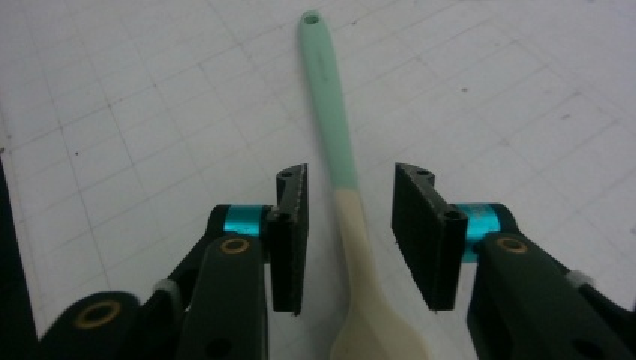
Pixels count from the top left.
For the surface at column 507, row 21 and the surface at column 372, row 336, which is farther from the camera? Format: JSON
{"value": "surface at column 507, row 21"}
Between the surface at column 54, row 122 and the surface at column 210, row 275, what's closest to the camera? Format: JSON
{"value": "surface at column 210, row 275"}
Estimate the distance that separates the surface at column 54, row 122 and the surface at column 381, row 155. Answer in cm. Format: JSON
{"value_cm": 15.5}
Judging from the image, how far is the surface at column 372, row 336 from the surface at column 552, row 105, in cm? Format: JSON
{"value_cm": 13.0}
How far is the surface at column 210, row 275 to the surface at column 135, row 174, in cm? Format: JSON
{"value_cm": 10.2}
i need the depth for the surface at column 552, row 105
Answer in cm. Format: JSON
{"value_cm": 14.7}
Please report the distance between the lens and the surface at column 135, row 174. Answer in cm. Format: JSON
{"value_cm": 14.1}
